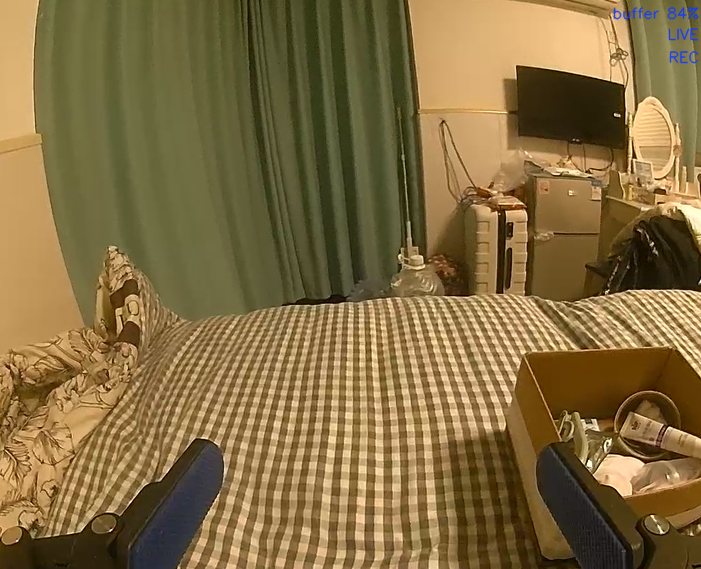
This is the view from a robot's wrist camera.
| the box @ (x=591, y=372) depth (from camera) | 34.1 centimetres |
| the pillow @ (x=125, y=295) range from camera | 55.3 centimetres |
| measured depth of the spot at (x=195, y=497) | 8.5 centimetres |
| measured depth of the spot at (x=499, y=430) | 38.6 centimetres |
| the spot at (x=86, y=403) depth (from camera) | 41.8 centimetres |
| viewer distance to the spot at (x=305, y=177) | 217.1 centimetres |
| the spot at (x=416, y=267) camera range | 165.7 centimetres |
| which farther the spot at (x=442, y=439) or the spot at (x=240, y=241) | the spot at (x=240, y=241) |
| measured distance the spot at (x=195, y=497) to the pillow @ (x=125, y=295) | 57.5 centimetres |
